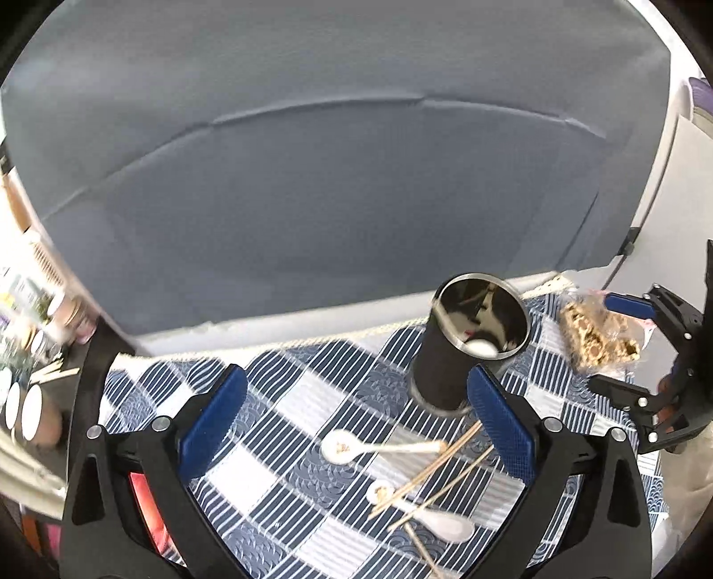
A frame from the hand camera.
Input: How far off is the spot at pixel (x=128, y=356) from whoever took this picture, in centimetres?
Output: 38.4 cm
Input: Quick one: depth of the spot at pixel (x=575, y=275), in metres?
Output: 0.470 m
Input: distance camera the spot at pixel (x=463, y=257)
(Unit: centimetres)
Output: 39.6 cm
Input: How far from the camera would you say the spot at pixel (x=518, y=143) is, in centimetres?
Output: 25.7 cm
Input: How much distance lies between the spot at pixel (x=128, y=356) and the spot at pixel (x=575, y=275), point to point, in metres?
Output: 0.949 m
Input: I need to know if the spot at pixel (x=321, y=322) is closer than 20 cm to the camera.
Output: no
